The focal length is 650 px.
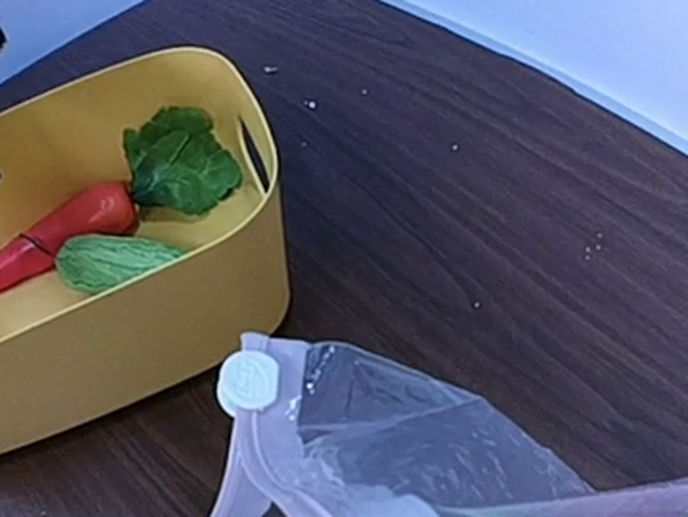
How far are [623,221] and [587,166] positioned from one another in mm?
62

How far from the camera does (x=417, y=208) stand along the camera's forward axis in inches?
18.50

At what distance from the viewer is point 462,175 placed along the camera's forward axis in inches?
19.15

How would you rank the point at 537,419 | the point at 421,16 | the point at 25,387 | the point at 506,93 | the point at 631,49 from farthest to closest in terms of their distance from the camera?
the point at 421,16, the point at 506,93, the point at 631,49, the point at 537,419, the point at 25,387

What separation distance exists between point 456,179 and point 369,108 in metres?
0.116

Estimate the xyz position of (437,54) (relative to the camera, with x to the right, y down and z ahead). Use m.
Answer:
(0.086, -0.195, 0.598)

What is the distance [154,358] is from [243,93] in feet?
0.561

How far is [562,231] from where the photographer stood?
0.440 metres

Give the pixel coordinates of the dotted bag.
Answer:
(356,439)

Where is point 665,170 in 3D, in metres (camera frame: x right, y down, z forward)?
(0.252, -0.074, 0.469)

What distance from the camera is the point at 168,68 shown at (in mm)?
442

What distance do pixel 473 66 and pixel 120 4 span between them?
0.493 m

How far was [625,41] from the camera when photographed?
500 millimetres

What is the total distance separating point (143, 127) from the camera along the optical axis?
1.536 feet

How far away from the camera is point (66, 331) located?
0.305m

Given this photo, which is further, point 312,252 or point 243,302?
point 312,252

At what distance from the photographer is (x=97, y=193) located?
0.464 meters

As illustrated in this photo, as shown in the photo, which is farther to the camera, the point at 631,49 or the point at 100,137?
the point at 631,49
